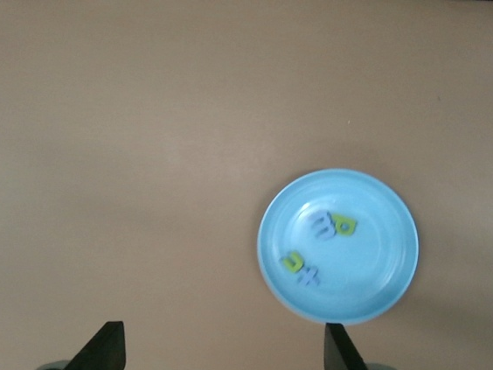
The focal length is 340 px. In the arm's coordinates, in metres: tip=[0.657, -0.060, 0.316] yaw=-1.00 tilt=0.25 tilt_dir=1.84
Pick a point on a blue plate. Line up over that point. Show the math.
Blue plate: at (339, 236)
Where the gripper would land: (292, 255)
Offset right in the image ≈ 0.062 m
Offset up in the image ≈ 0.024 m
Image right, in the arm's axes = (cos(yaw), sin(yaw)) = (cos(-1.00), sin(-1.00)) = (0.540, -0.841)
Image up, in the arm's axes = (-sin(yaw), cos(yaw)) = (0.841, 0.540)
Move = offset right · image right + offset up · image up = 0.062 · (0.540, -0.841) + 0.024 · (0.841, 0.540) = (0.054, -0.039) m
New position = tip + move = (0.657, -0.060) + (0.054, -0.039) = (0.711, -0.099) m
Distance to move = √(0.054² + (-0.039)²) = 0.067 m
Lined up before moving (within 0.02 m)? 0.067 ≥ 0.02, so no
